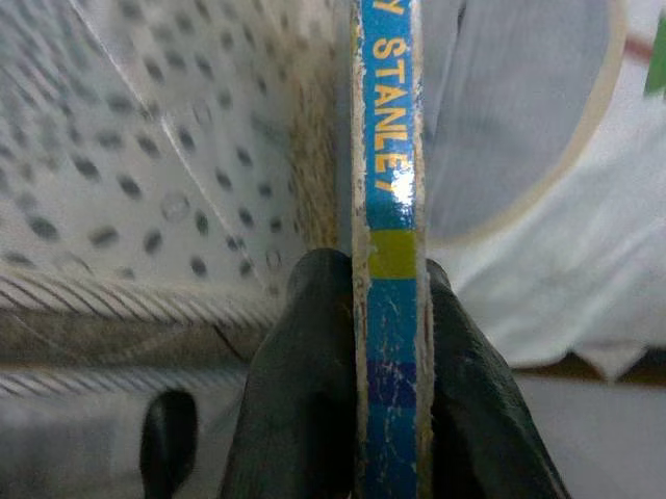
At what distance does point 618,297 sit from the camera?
0.647 feet

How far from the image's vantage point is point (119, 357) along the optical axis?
139mm

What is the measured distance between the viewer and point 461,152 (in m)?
0.190

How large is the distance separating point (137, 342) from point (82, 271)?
0.030 m

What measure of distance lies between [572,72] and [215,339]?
0.608ft

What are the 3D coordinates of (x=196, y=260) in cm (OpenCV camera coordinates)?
(-5.1, 0.4, 15.2)

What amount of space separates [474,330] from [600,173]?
0.138 m

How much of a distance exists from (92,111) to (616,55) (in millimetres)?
207

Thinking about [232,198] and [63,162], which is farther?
[232,198]

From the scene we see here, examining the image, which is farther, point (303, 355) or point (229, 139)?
point (229, 139)

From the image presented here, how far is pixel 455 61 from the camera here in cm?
19.9

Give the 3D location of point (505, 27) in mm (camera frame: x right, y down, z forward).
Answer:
(76, -102, 191)

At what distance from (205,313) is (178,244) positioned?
0.027 meters

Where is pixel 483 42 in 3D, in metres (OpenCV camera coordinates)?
(0.067, -0.097, 0.194)

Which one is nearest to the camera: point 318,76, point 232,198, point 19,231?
point 19,231

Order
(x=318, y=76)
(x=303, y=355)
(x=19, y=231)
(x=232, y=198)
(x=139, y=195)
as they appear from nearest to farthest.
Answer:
(x=303, y=355) → (x=19, y=231) → (x=139, y=195) → (x=232, y=198) → (x=318, y=76)

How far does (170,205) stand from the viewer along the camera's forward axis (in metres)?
0.147

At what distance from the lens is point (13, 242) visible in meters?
0.115

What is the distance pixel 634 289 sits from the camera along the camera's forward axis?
0.649ft

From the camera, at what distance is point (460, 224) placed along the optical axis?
0.185m

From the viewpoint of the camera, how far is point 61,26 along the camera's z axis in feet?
0.428

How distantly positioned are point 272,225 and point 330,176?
4.5 cm

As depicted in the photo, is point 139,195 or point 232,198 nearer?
point 139,195
